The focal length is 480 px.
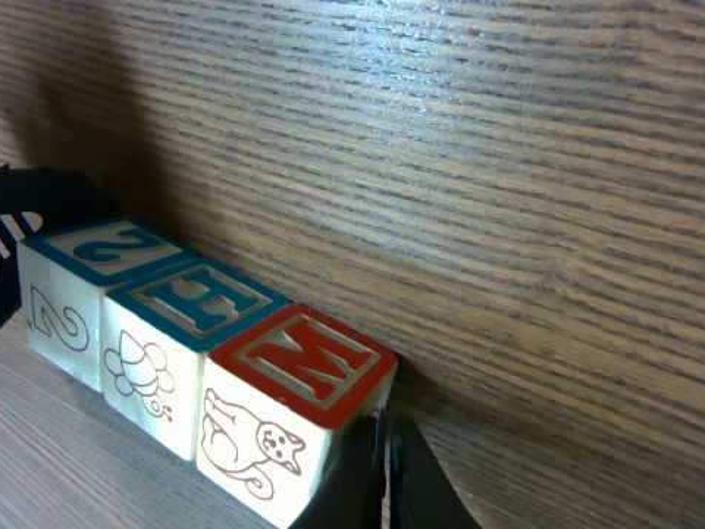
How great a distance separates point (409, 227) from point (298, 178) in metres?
0.028

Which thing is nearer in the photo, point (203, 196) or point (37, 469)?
point (203, 196)

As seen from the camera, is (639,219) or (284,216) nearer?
(639,219)

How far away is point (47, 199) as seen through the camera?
0.128m

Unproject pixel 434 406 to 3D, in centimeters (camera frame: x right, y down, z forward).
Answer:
(1.8, 3.2, 10.5)

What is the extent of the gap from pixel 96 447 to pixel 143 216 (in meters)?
0.111

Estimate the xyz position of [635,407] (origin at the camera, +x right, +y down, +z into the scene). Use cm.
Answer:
(5.1, 2.6, 8.2)

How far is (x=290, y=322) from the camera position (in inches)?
4.29

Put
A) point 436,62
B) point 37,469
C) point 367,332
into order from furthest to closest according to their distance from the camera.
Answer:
point 37,469 → point 367,332 → point 436,62

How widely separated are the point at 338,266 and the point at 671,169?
0.066 m

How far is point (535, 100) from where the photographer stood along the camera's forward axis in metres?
0.077

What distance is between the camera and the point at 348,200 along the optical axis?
0.101 m

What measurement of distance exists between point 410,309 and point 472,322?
0.53 inches

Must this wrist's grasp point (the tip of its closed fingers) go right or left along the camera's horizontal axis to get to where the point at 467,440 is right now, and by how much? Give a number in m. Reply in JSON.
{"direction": "right", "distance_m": 0.019}

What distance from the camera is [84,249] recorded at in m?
0.120

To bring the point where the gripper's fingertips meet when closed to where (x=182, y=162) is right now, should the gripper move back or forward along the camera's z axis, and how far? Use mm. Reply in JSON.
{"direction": "forward", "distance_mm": 29}

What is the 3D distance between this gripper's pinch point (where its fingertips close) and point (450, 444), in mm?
20

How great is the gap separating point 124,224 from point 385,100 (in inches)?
3.25

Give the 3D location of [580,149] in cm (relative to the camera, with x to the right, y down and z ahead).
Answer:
(3.8, -1.9, 7.6)

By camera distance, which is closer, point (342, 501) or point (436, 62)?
point (342, 501)

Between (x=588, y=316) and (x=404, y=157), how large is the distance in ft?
0.148

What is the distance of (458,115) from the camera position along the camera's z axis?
84 mm

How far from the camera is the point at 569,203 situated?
0.259 feet

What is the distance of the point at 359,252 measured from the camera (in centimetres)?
10.4

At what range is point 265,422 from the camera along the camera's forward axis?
0.092m

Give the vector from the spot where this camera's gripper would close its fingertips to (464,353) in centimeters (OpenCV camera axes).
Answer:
(1.7, -1.6, 0.3)

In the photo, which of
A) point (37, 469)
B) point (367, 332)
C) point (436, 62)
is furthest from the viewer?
point (37, 469)
